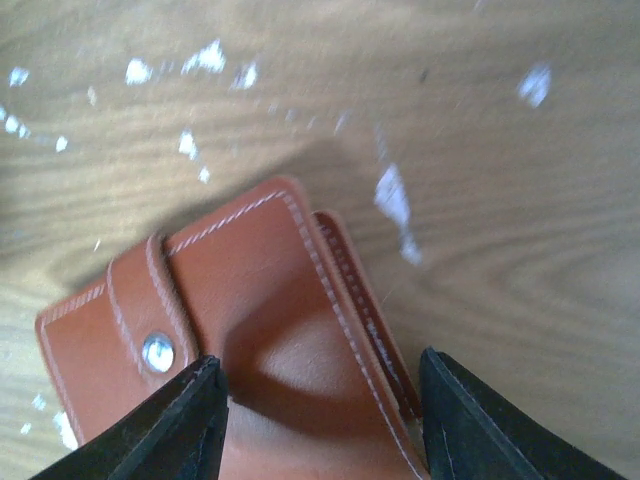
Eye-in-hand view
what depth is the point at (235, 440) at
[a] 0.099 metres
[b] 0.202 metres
[a]
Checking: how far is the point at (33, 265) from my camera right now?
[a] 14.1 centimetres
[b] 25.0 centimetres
[a]
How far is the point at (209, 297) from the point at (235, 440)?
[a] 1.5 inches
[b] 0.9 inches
[a]
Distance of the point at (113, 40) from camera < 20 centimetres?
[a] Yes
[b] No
[a]
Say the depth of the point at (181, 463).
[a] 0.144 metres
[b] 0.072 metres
[b]
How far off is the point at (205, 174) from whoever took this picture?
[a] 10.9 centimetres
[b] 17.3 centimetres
[a]
